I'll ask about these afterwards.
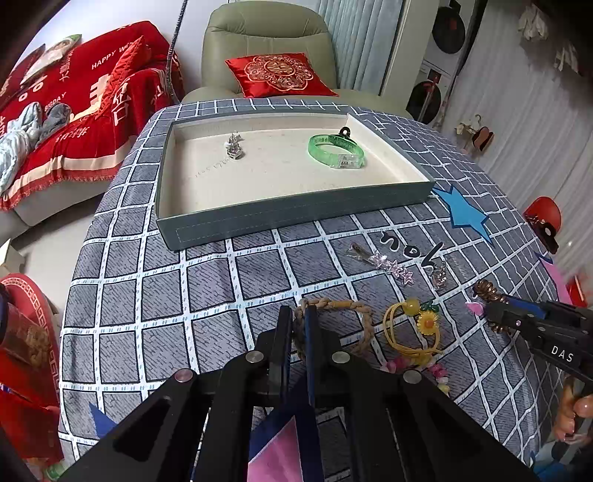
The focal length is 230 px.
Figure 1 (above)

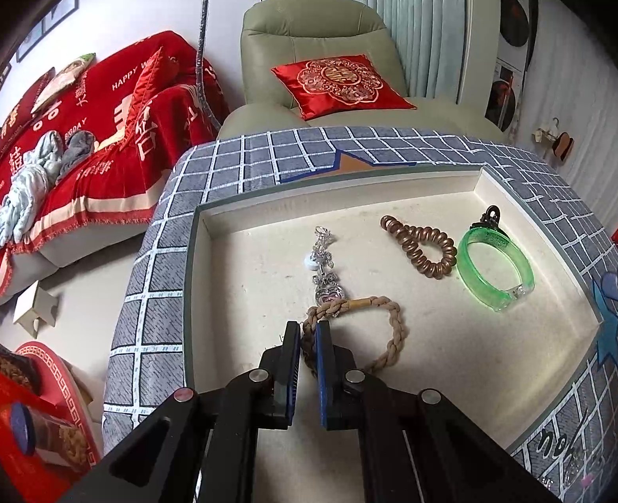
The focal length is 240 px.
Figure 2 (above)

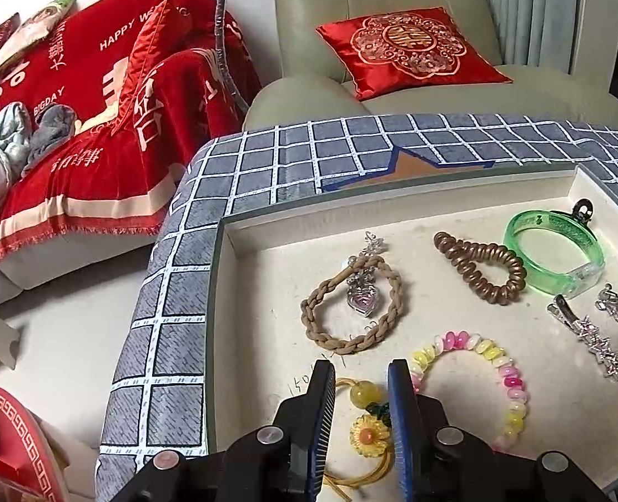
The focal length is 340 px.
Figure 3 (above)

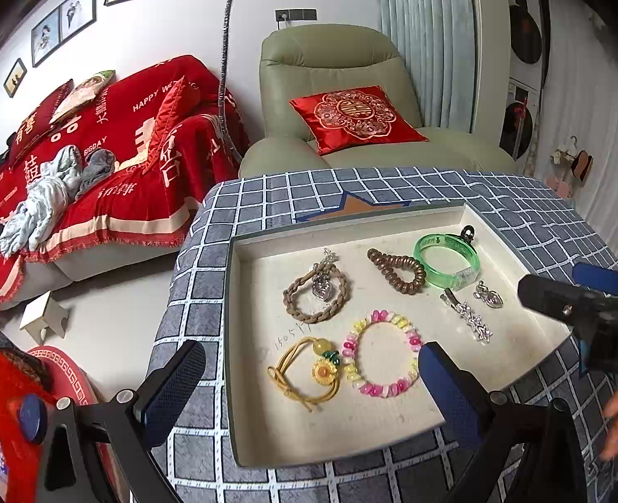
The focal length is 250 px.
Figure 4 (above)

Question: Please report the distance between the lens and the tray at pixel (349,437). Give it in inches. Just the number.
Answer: 5.3

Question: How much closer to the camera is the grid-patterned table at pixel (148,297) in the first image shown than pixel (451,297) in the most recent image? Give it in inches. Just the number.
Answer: 2.5

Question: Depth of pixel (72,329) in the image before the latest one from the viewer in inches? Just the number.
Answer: 39.2

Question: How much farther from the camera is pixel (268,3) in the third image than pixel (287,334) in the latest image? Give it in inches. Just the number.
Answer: 39.4

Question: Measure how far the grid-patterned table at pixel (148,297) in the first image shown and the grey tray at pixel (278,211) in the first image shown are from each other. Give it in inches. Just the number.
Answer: 4.7

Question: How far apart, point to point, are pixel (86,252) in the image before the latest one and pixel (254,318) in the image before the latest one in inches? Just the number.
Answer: 39.0

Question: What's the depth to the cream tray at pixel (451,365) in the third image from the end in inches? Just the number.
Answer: 4.5

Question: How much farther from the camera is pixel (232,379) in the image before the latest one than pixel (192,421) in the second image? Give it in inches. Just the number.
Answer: 4.3

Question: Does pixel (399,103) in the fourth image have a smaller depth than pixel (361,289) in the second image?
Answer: no

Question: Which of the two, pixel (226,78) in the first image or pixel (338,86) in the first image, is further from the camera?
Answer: pixel (338,86) in the first image

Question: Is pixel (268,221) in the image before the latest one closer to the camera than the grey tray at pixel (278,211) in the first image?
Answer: no

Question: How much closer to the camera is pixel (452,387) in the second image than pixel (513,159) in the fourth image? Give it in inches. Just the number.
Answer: 23.5

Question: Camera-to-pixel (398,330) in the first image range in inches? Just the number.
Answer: 5.9

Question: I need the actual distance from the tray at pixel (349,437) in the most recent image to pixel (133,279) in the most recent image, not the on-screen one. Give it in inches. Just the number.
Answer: 51.5

